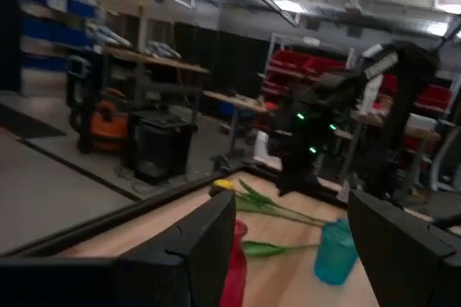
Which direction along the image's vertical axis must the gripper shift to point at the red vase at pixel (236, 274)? Down.
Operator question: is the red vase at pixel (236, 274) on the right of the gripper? No.
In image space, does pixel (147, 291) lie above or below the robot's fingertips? Below.
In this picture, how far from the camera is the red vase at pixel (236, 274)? 32.9 centimetres.
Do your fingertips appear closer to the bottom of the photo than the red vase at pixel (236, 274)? No.
